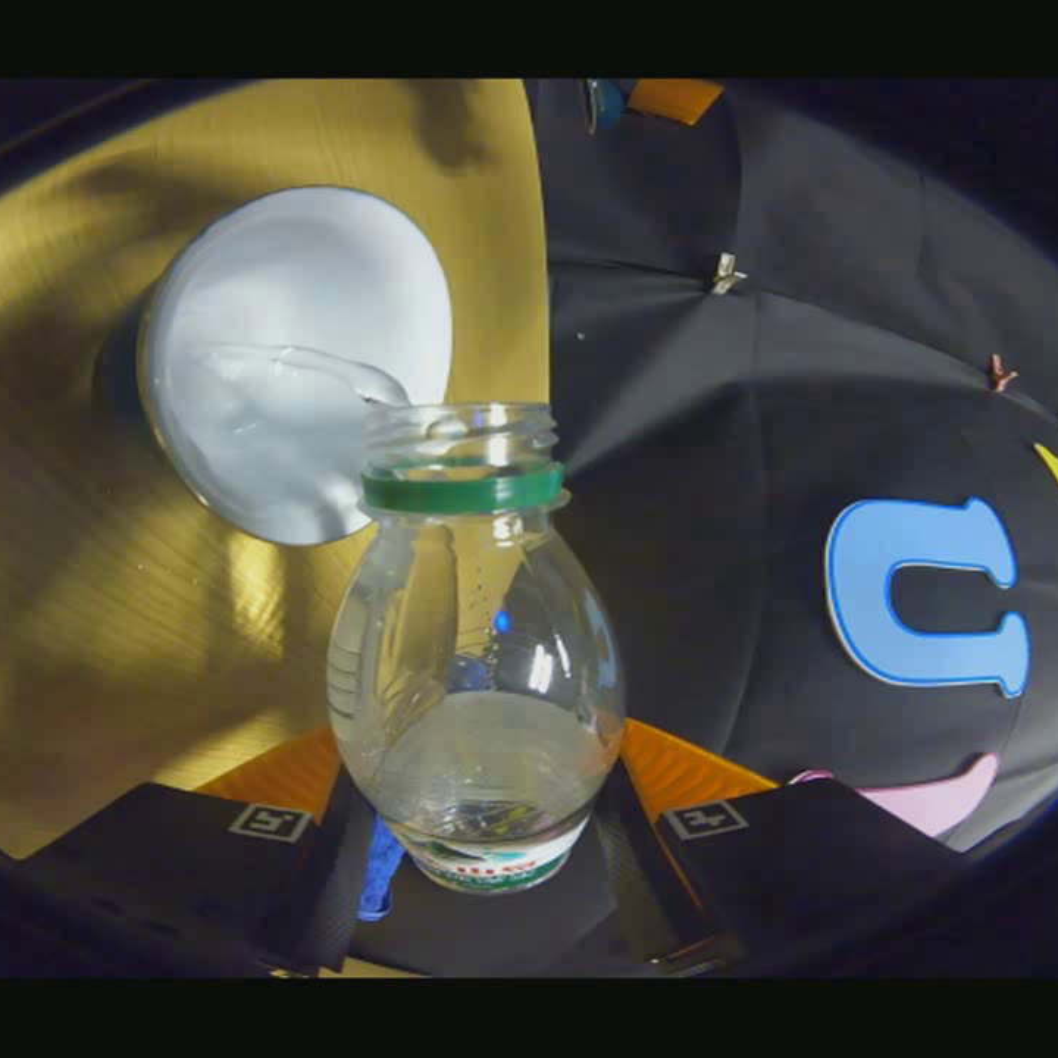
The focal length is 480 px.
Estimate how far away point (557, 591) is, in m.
0.091
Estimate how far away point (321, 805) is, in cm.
9.1
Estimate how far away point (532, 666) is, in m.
0.089
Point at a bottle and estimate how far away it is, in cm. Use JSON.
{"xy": [475, 681], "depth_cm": 8.9}
